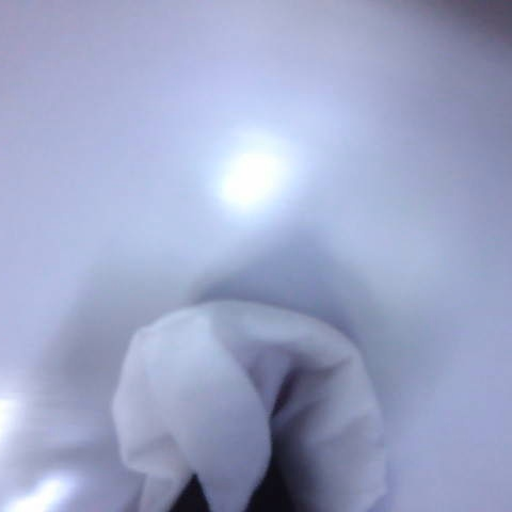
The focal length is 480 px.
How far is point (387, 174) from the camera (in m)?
0.109
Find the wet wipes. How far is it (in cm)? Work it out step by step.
Position in the image: (250, 400)
Opposite edges: (113, 406), (380, 406)
Apparent span = 380 - 113 = 267 px
True span ≈ 6.0 cm
Depth = focal length × true span / apparent span = 480 × 6.0 / 267 = 10.8 cm
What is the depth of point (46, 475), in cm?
11.7
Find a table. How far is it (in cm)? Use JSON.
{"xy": [452, 213], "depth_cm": 10.8}
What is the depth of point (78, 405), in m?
0.116
